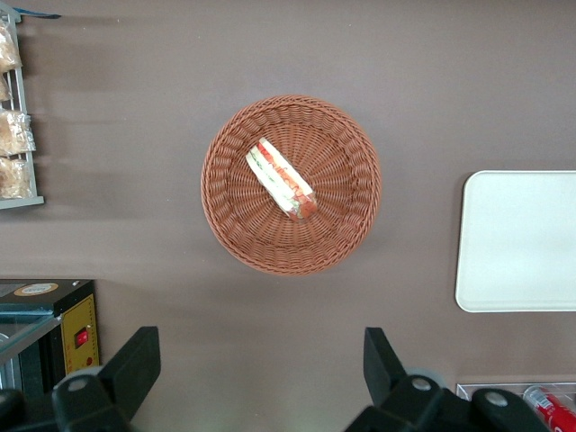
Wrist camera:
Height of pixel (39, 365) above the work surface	0.142 m.
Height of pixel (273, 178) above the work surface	0.102 m.
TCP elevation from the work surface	0.471 m.
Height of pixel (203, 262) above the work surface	0.000 m.
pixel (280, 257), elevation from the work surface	0.033 m.
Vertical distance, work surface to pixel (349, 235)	0.040 m.
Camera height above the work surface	0.625 m.
